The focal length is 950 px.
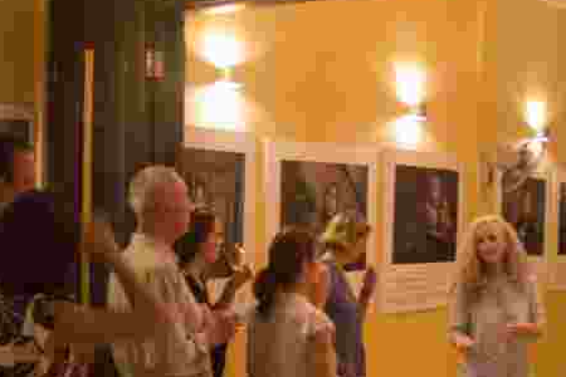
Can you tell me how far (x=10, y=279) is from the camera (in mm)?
2800

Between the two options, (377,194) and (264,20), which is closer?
(264,20)

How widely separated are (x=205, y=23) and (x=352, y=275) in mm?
2328

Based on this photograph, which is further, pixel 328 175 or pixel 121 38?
pixel 328 175

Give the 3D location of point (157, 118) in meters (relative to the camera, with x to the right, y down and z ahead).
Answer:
(-0.61, -0.34, 4.61)

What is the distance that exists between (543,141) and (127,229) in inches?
255

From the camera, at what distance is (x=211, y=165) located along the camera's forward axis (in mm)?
6112

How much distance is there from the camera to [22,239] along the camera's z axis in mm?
2796

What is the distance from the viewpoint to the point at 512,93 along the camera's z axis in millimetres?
9682

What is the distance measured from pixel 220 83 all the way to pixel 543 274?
5.58 metres

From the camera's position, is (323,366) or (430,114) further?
(430,114)

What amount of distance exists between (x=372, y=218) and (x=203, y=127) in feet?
7.37

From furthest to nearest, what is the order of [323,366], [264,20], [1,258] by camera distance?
[264,20]
[323,366]
[1,258]

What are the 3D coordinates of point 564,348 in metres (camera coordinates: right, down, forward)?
(3.19, 1.84, 11.05)

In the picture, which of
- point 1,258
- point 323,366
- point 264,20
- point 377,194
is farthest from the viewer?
point 377,194

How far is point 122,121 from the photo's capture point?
4.64m

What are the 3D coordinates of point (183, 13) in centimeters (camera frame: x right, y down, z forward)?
(-49, -84, 464)

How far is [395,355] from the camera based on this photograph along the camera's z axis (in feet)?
26.2

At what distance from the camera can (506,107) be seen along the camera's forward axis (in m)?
9.55

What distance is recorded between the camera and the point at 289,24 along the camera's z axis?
6.86 metres

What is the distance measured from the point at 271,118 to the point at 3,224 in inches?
157

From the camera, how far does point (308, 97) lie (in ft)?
23.3

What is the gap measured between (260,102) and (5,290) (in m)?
3.94
